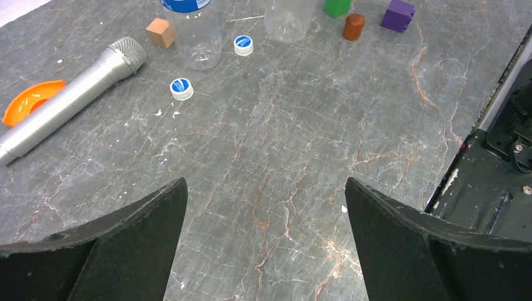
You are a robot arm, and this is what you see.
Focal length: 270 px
Input: Based on the image, should the gripper go left or right to approach the cap seen at (182,90)?
Output: Left.
Input: Seen in this image, does the gripper lie left or right of the blue-labelled bottle?
Output: Right.
Input: Which way does the blue-labelled bottle have to go in the picture to reach the cap seen at (182,90)? Up or down?
Output: Down.
